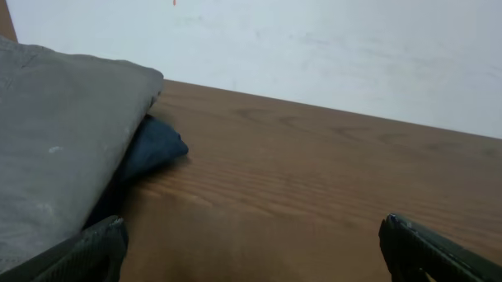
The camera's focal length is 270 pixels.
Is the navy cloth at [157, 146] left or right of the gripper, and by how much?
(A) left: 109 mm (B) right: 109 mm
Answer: A
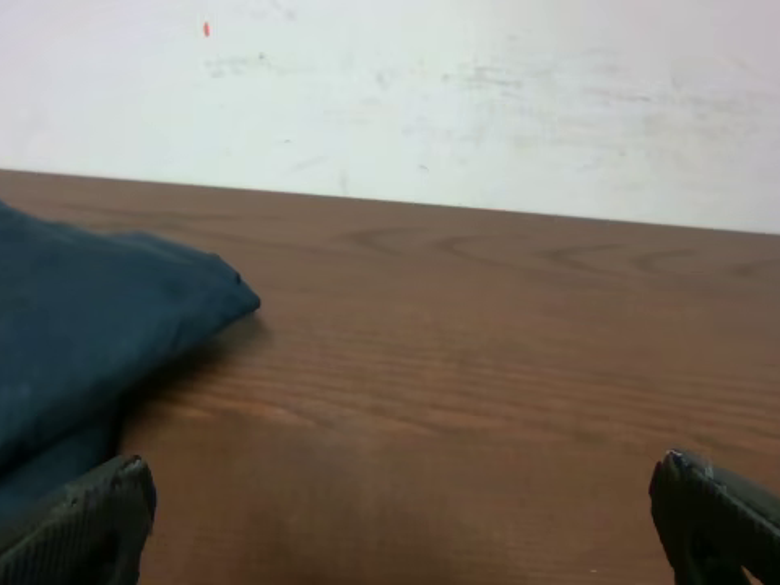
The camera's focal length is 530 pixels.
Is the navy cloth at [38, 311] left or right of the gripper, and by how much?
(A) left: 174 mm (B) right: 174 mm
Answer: A
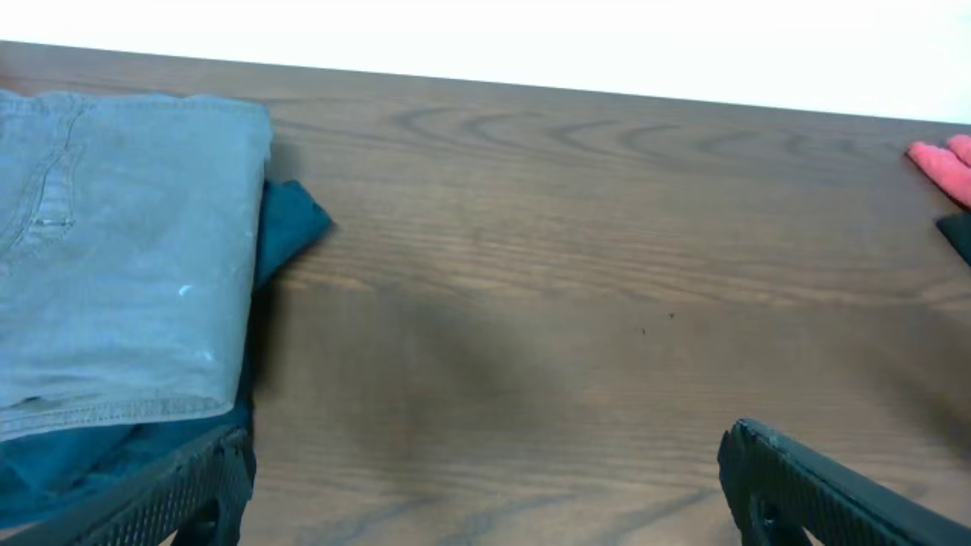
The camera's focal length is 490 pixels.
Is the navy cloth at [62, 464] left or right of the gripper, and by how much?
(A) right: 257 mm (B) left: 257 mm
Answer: B
